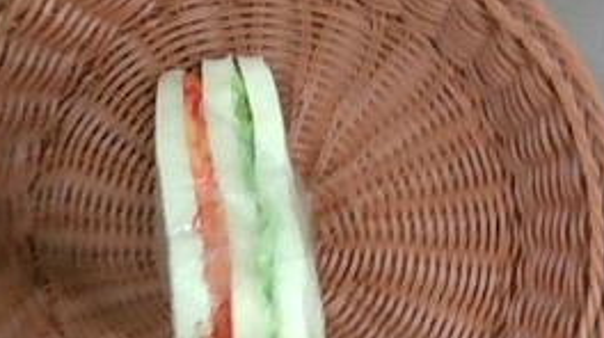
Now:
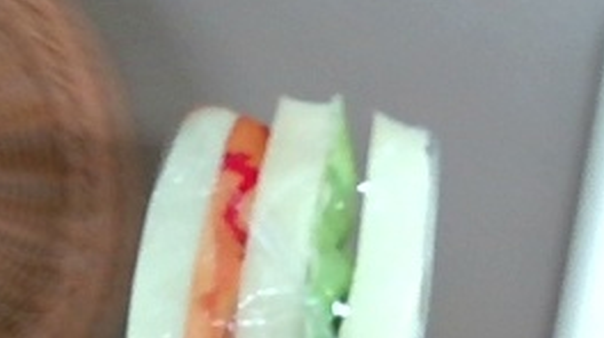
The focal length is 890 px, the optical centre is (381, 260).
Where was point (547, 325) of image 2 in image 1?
out of view
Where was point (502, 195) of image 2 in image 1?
out of view
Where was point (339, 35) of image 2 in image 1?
out of view
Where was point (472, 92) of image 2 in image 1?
out of view
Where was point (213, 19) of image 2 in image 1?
out of view
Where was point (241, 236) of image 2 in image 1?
out of view
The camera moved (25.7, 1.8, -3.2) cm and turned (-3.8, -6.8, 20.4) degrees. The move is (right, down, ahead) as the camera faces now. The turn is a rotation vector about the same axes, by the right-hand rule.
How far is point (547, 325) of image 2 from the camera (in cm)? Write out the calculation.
Same point in image 1: out of view, so can't triangulate
Estimated depth ≈ 46.3 cm
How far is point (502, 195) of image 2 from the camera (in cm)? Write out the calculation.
Same point in image 1: out of view, so can't triangulate
Estimated depth ≈ 44.7 cm
